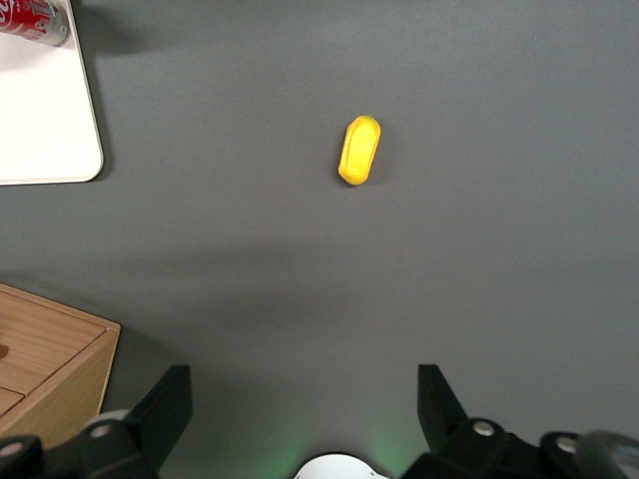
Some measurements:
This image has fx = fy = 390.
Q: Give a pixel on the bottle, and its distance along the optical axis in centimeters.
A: (35, 18), 41.0 centimeters
